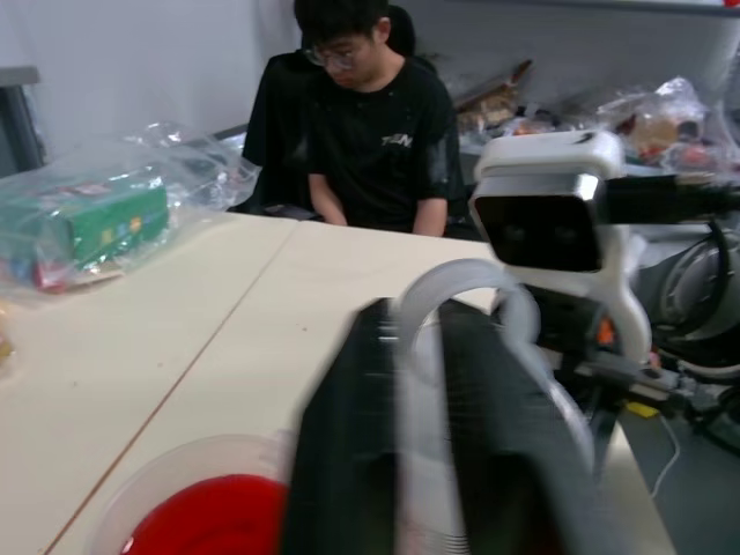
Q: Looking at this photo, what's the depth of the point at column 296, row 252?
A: 60.7cm from the camera.
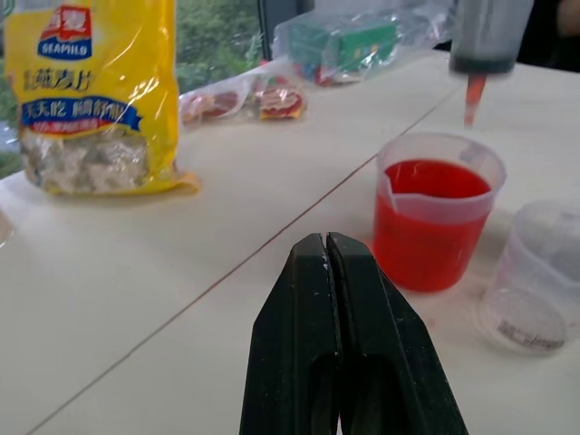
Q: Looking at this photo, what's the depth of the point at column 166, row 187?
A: 40.6cm from the camera.
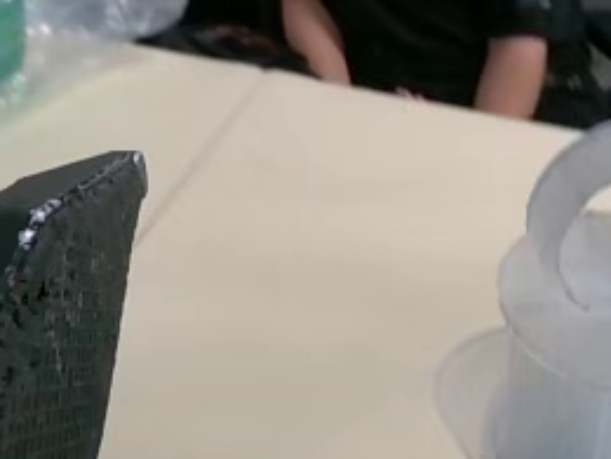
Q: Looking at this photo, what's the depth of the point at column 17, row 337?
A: 7.1cm from the camera.
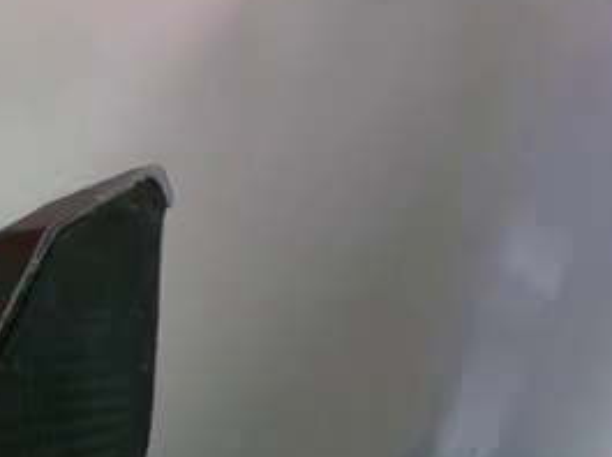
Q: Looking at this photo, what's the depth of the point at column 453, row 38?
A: 15.7cm from the camera.
